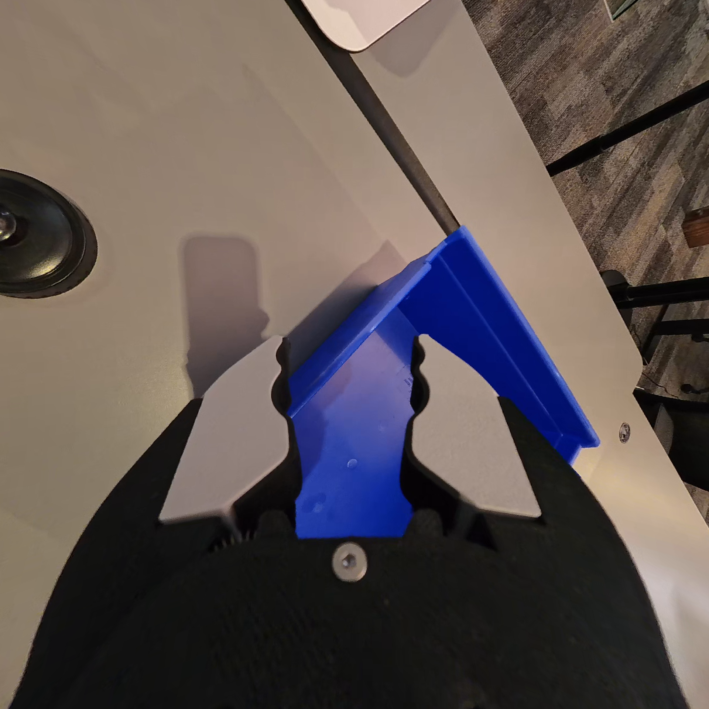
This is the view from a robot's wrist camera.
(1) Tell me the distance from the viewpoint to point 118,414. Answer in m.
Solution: about 0.193 metres
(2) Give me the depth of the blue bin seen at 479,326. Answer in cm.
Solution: about 22.6 centimetres
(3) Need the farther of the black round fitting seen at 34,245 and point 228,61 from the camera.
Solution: point 228,61
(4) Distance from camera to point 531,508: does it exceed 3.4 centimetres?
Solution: yes
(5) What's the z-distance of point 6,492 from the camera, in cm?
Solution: about 17.2 centimetres
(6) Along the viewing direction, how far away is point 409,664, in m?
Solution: about 0.040 metres
